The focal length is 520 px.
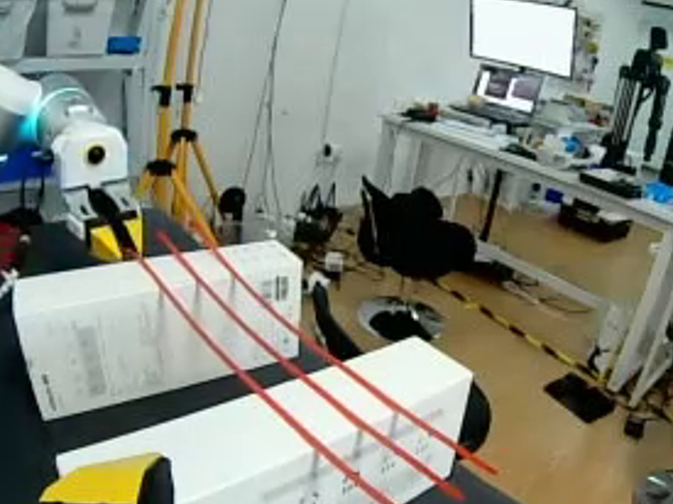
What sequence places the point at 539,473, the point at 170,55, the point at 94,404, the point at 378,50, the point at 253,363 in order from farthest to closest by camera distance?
the point at 378,50 > the point at 170,55 > the point at 539,473 > the point at 253,363 > the point at 94,404

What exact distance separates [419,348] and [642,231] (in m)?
4.365

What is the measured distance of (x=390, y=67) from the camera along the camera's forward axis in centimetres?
320.7

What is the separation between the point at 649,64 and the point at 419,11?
1.826m

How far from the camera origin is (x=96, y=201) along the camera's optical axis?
54.6 cm

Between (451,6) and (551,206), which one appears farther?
(551,206)

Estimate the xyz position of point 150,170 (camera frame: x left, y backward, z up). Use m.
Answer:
(0.740, -1.917, 0.308)

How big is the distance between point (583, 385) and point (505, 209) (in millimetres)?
2418

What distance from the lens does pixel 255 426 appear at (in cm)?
28.9

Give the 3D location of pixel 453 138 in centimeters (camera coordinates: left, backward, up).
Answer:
(-49.9, -216.1, 49.6)

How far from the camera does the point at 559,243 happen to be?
11.143 ft

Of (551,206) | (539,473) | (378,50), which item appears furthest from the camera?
(551,206)

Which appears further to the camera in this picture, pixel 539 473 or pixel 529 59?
pixel 529 59

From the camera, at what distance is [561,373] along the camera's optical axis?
6.169 feet

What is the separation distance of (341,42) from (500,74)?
989 millimetres

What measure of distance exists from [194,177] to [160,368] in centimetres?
235.0

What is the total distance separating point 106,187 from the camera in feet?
1.813

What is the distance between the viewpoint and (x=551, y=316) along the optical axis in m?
2.326

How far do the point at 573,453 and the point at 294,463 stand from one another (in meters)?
1.505

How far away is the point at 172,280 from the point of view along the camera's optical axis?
44.2 cm

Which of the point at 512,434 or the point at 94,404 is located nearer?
the point at 94,404

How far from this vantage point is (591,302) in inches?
85.25

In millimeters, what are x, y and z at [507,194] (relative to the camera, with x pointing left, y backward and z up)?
(-1390, -4035, 475)
